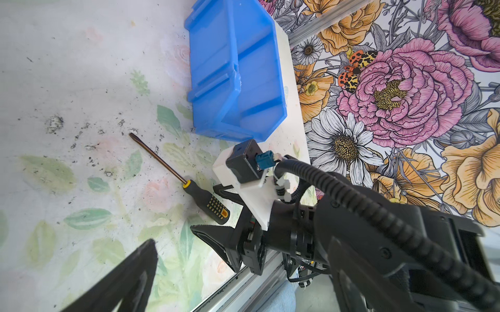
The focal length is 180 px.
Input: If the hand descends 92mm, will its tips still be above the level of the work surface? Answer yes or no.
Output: yes
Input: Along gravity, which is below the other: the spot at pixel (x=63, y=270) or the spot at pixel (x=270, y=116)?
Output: the spot at pixel (x=63, y=270)
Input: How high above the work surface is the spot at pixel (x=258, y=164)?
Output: 150mm
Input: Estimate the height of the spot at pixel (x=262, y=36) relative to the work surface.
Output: 87mm
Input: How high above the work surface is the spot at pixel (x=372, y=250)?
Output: 235mm
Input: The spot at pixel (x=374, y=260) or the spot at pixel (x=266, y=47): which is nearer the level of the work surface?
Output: the spot at pixel (x=266, y=47)
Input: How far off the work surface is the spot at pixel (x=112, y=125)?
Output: 0mm
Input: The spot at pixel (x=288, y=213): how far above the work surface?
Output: 154mm
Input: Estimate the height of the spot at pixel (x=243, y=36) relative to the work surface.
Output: 51mm
